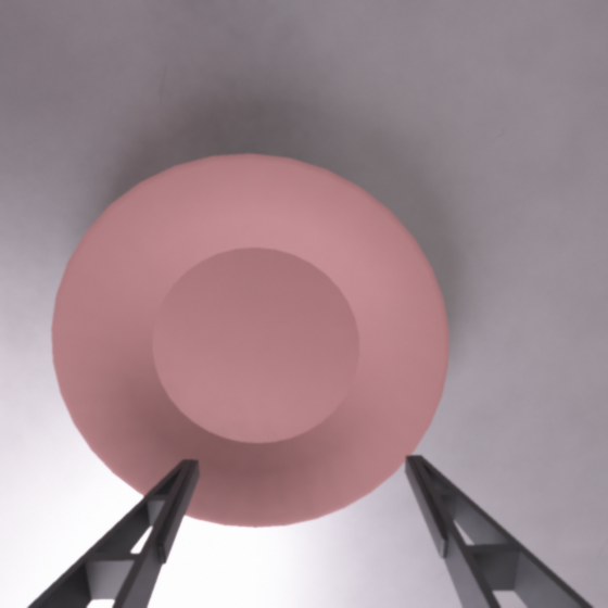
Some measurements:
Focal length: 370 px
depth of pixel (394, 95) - 18.6cm
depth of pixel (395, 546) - 24.8cm
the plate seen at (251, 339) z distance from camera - 20.8cm
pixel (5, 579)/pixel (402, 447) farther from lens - Pixel (5, 579)
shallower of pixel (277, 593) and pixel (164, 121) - Pixel (164, 121)
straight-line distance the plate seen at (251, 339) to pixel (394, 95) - 14.6cm
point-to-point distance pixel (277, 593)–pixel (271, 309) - 19.9cm
